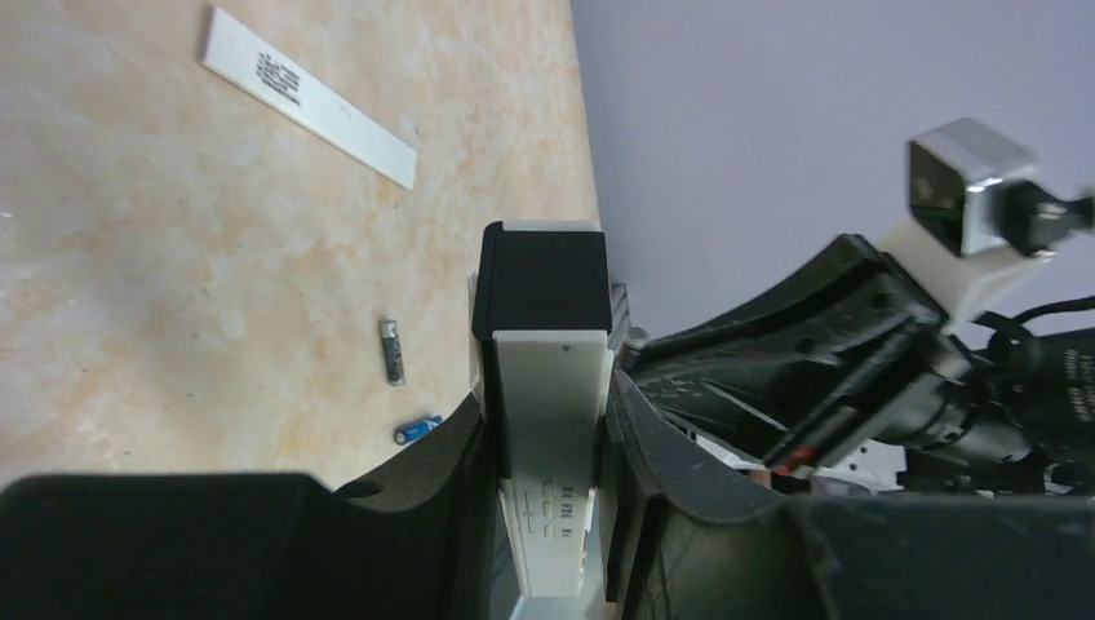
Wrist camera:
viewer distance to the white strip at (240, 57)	25.8 cm
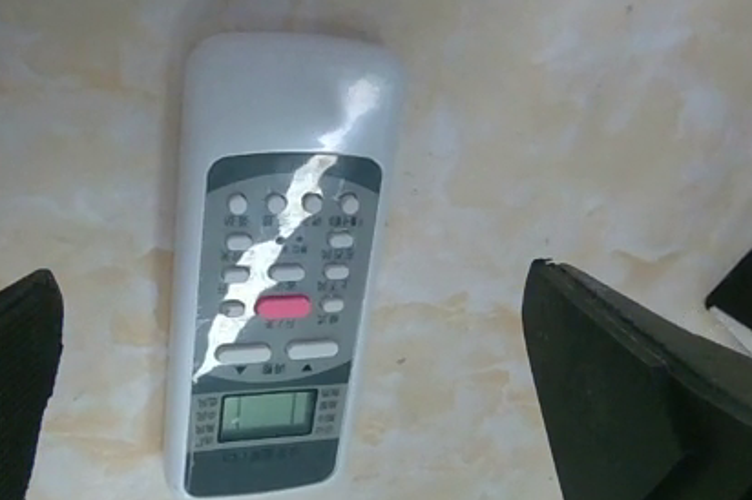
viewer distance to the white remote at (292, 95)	18.9 cm
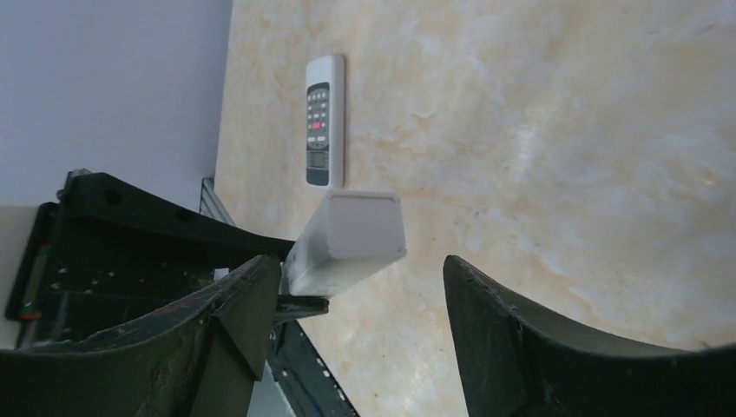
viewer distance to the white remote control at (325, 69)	36.6 cm
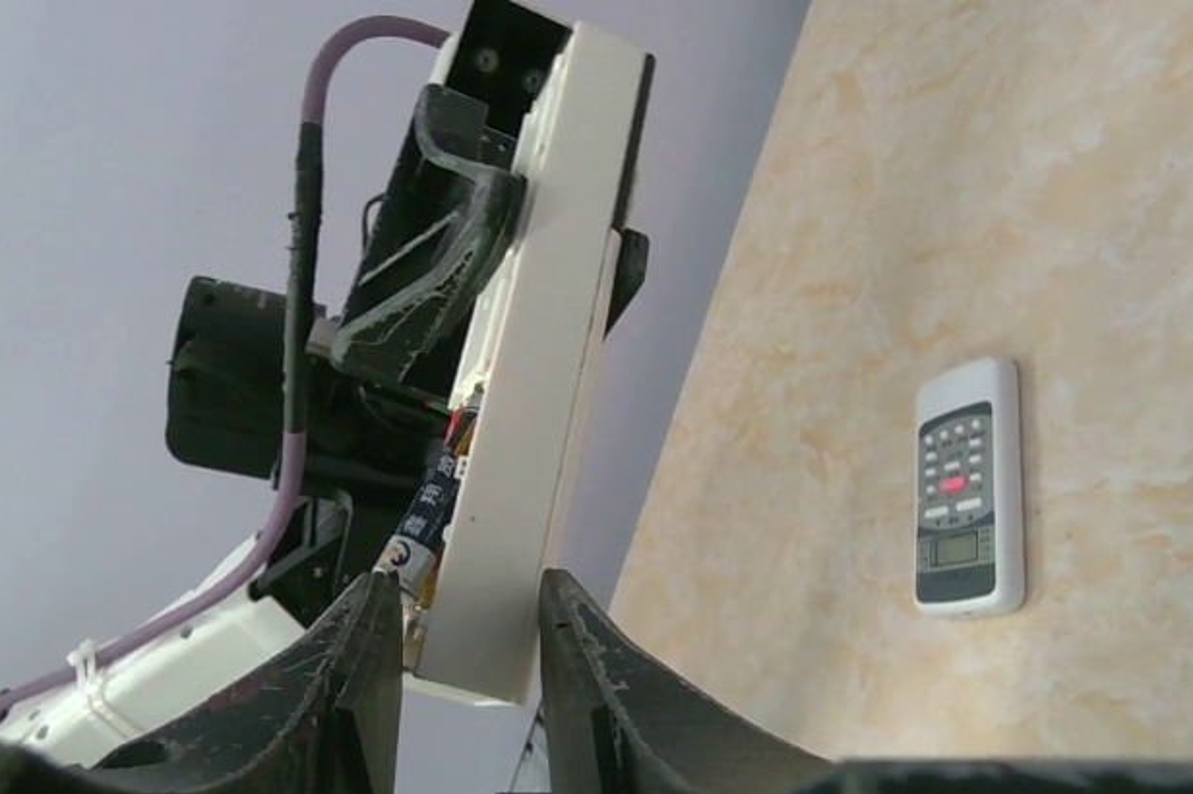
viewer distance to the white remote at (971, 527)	40.7 cm
